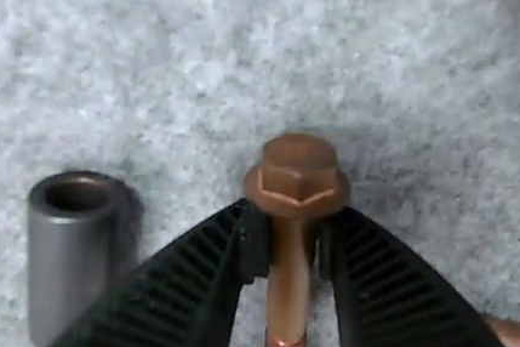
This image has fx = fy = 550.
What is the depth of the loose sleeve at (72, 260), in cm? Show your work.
Physical span ≈ 2.4 cm
Endpoints: (28, 260), (133, 260)
Span in the image = 133 − 28 = 105 px
Distance from the camera = focal length × physical span / span in the image = 550 × 2.4 / 105 = 12.6 cm
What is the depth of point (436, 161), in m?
0.125
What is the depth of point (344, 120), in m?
0.120
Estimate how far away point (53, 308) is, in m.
0.120
